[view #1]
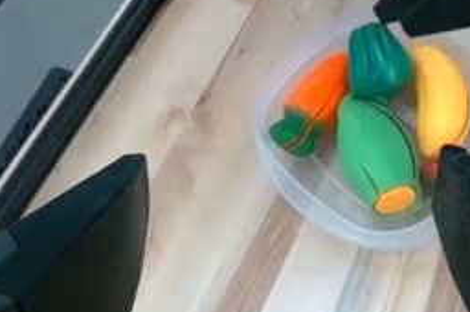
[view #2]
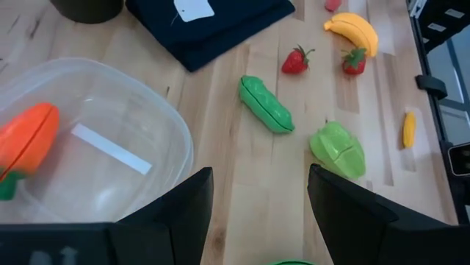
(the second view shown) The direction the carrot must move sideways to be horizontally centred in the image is right.
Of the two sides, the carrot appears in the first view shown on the right.
